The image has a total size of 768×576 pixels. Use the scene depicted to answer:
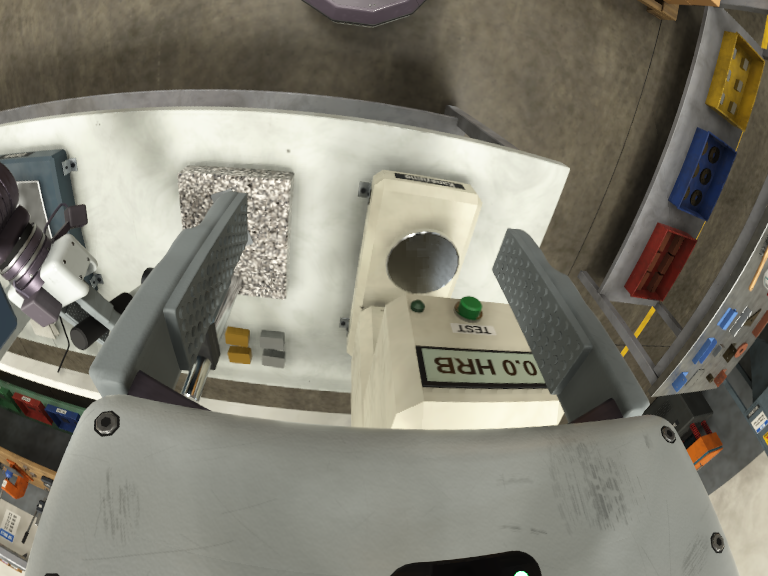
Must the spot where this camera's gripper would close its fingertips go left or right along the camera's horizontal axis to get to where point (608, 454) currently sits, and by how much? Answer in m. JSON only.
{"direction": "right", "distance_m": 0.039}

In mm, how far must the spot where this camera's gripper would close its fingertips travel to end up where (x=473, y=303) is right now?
277

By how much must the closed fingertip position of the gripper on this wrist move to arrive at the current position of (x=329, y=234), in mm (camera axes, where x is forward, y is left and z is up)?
(591, 109, 87)

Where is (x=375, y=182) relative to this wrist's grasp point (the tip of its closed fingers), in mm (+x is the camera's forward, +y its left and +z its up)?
(475, 13, 161)

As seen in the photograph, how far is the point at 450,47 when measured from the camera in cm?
124.7

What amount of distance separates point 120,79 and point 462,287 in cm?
168.5

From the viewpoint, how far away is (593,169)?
1.585 meters

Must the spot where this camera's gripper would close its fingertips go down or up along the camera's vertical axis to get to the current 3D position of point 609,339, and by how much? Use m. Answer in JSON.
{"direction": "down", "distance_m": 0.037}

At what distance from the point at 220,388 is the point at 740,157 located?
3970mm

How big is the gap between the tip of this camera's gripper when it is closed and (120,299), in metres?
0.398

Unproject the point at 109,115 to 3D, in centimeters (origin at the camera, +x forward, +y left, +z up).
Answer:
(52.8, 54.4, 34.2)

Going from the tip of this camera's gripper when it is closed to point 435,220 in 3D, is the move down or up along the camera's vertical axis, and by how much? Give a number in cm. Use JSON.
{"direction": "up", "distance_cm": 9.8}

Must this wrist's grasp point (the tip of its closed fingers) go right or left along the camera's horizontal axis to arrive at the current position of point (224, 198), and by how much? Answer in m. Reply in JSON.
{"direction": "left", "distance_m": 0.056}

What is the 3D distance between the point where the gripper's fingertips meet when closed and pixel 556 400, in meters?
0.278

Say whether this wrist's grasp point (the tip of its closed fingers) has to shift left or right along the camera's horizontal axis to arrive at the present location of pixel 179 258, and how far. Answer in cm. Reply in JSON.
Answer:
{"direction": "left", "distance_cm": 5.4}

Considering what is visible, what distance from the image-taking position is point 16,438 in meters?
2.228

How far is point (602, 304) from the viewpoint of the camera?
173.7 centimetres

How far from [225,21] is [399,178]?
3.943ft

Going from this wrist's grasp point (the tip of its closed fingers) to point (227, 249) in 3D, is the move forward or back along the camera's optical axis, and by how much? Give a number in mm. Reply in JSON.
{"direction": "back", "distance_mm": 33}

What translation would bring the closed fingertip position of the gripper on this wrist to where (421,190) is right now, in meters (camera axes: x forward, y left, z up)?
(0.469, -0.066, 0.145)
